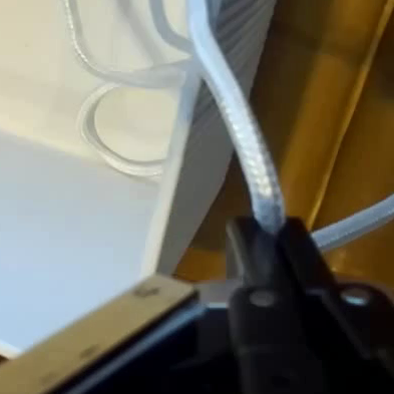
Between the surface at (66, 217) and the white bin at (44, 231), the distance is 0.7 inches.
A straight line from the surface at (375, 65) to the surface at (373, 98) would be 0.7 inches long.
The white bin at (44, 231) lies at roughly 14.0 inches from the camera.
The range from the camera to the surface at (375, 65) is 14.2 inches.
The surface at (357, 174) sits 15.2 inches from the camera.
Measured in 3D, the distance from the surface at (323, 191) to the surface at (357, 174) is 0.8 inches.
